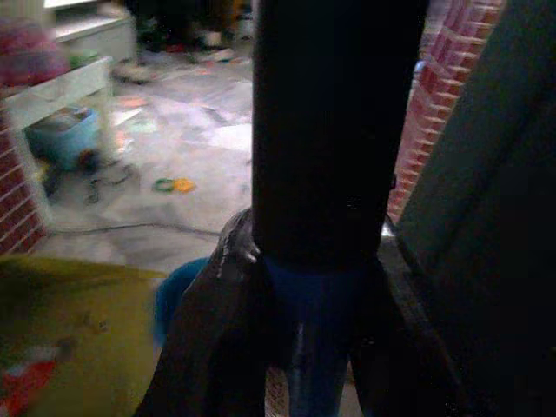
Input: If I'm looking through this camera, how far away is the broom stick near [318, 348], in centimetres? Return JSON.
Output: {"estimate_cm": 7.4}
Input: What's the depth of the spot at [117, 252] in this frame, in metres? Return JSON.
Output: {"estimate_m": 1.061}
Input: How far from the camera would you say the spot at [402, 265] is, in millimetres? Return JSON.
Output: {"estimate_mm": 66}
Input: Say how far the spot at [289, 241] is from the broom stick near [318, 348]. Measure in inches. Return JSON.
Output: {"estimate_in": 1.1}
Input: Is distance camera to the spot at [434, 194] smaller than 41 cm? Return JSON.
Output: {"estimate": false}
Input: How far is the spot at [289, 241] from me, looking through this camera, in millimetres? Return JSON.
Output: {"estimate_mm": 62}
